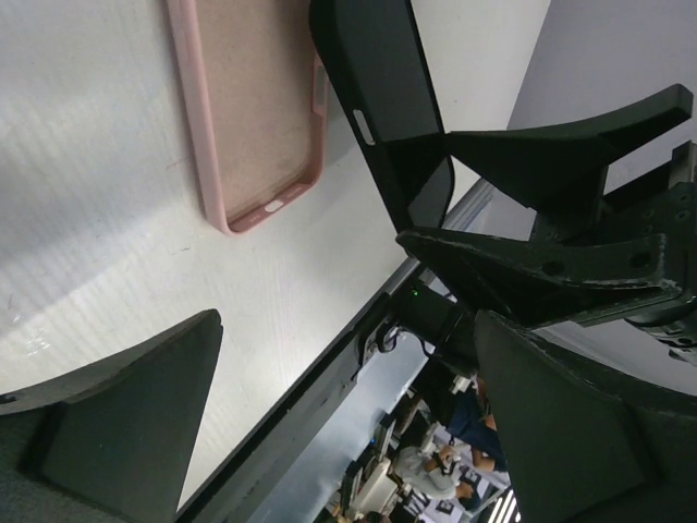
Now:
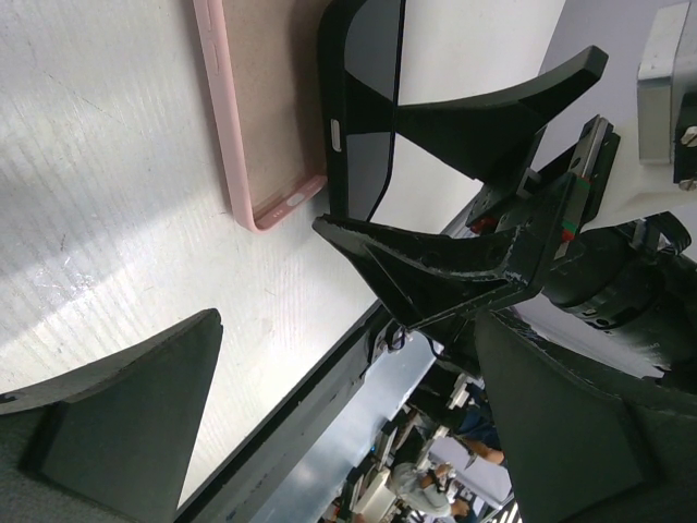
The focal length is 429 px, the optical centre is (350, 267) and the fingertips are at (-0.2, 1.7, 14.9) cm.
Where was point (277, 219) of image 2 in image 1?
[254, 223]
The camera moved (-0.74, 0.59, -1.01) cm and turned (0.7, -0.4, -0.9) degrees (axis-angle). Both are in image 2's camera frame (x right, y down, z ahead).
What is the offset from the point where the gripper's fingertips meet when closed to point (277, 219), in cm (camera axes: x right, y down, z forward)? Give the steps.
Same point in image 1: (254, 223)
Lens distortion: small
Corrected for the turn = (254, 223) rotated by (-0.7, 0.4, 0.9) degrees = (258, 227)
Parallax in x = 258 - 277 = -19 px
Pixels from centre = 258 - 350 = -92 px
Depth = (focal length * move right - pixels from centre * move ahead) / parallax = (429 * (-0.74) - (-92) * (-1.01)) / (-19) = (-317.46 - 92.92) / (-19) = -410.38 / (-19) = 21.6 cm
Right of the camera = (x - centre x) * depth / focal length = (277 - 350) * 21.6 / 429 = -3.7 cm
Down from the camera = (y - centre y) * depth / focal length = (219 - 267) * 21.6 / 429 = -2.4 cm
From the fingertips = (right, down, depth) - fingertips = (-3.7, -2.4, 21.6) - (-0.2, 1.7, 14.9) = (-3.5, -4.1, 6.7) cm
Is that point where the fingertips would close? no
